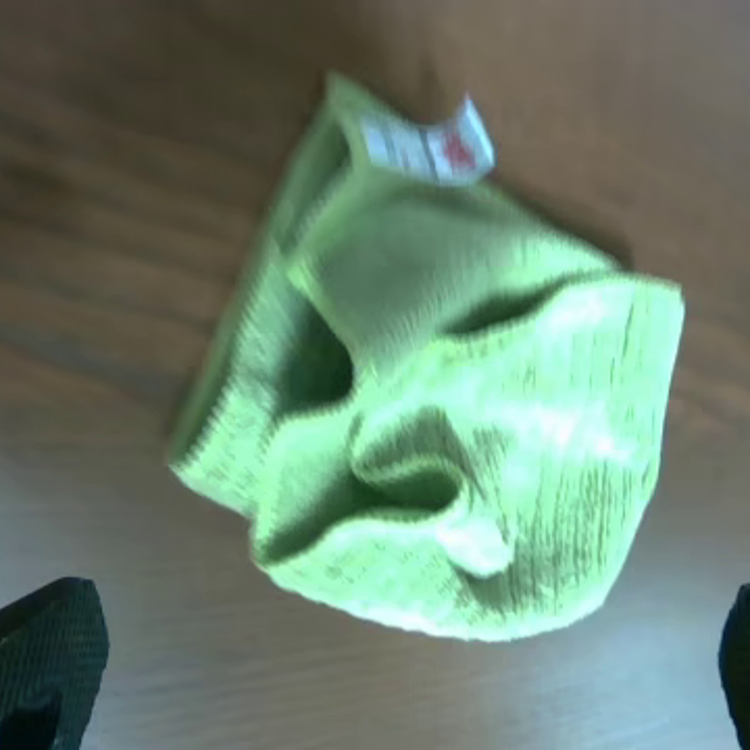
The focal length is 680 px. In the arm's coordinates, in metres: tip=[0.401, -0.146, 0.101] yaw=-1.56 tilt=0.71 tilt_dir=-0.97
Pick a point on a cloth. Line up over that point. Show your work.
Cloth: pixel (423, 415)
Spot straight below the gripper: (187, 482)
Error right in the image: about 0.066 m
Error up in the image: about 0.013 m
Image right, in the arm's axes = (cos(yaw), sin(yaw)) = (cos(-1.56), sin(-1.56)) = (0.011, -1.000)
Image up, in the arm's axes = (-sin(yaw), cos(yaw)) = (1.000, 0.011)
Move = error right * image right + error up * image up = 0.066 * (0.011, -1.000) + 0.013 * (1.000, 0.011) = (0.014, -0.066) m
New position = tip + move = (0.401, -0.146) + (0.014, -0.066) = (0.415, -0.212) m
Length of the move = sqrt(0.014^2 + (-0.066)^2) = 0.067 m
Lined up before moving (within 0.02 m)? 0.067 >= 0.02, so no
